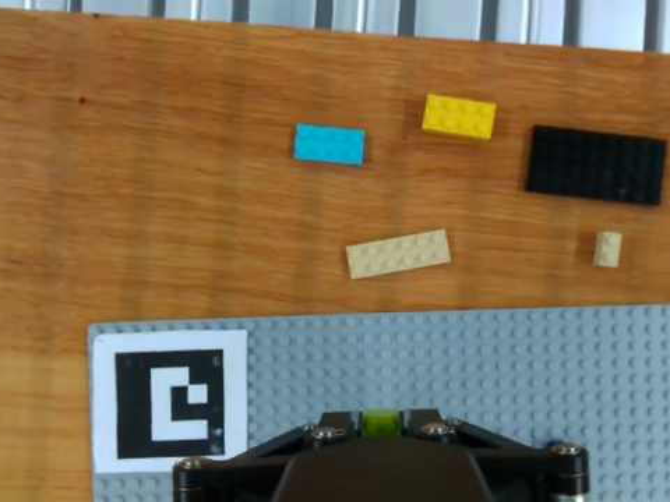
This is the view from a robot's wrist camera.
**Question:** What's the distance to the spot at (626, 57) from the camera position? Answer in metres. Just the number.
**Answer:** 0.298

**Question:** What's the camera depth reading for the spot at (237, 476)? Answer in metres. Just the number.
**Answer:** 0.128

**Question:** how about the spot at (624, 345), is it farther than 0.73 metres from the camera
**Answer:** no

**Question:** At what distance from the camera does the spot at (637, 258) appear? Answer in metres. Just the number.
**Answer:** 0.296

